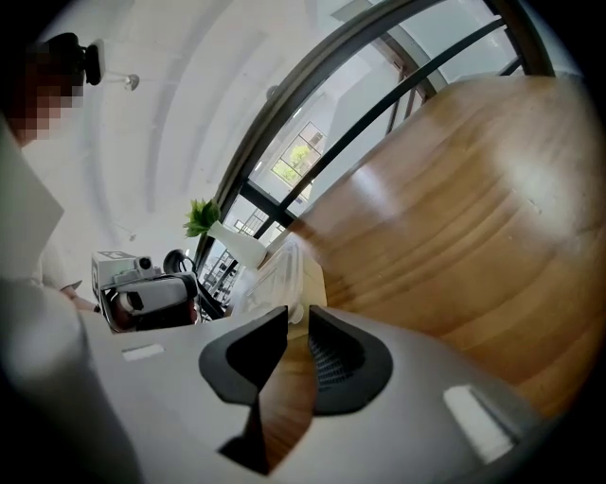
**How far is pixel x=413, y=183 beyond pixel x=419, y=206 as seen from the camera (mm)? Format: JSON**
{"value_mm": 22}

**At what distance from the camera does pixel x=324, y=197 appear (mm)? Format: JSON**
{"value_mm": 369}

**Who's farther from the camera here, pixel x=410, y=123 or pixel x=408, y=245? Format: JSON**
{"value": "pixel x=410, y=123"}

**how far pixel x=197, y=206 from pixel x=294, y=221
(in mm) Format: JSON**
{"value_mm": 314}

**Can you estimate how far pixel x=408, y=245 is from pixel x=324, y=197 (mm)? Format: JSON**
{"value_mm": 286}

